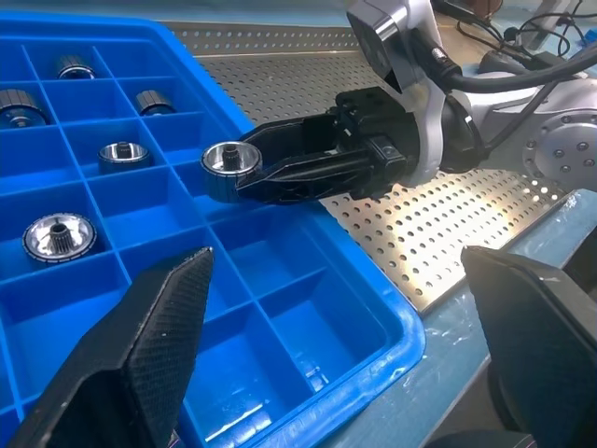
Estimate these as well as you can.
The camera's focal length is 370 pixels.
measured depth of the spot at pixel <387, 313> (centimetres) ... 19.0
how much farther the spot at pixel <122, 171> is than the spot at pixel <434, 39> (centimetres) ... 7.8
the spot at pixel <212, 363> distance from the spot at pixel <334, 314> (centimetres) ... 7.5
depth order the spot at pixel <334, 314> vs the spot at pixel <156, 46> - farther ... spot at pixel <156, 46>
viewer distance to the spot at pixel <67, 143> (centimetres) ... 22.9
the spot at pixel <67, 143>–the spot at pixel <122, 171> distance (centimetres) ... 3.6
d(the spot at pixel <434, 39>, the spot at pixel <156, 46>) (centimetres) ... 26.0
